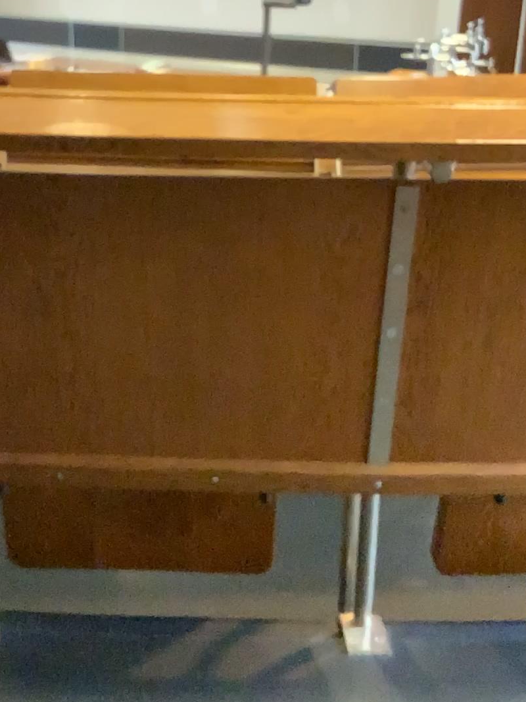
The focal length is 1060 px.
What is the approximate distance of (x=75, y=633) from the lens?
60.5 inches

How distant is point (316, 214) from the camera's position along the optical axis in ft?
4.22

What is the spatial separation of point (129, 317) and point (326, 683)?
561 mm

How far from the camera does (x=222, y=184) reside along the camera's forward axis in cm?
126

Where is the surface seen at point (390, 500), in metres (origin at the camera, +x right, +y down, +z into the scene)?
(0.24, 0.28, 2.10)

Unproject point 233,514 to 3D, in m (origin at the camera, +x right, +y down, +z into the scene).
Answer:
(-0.05, 0.24, 1.62)

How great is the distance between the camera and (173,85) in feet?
3.92

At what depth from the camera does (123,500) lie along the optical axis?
1.61 meters

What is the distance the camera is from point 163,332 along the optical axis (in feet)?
4.46

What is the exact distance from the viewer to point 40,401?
141 cm

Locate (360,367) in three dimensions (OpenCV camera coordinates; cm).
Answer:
(13, 2, 139)

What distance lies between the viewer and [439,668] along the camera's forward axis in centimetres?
152

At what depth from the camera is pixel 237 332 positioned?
1361 millimetres

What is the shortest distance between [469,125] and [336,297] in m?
0.29
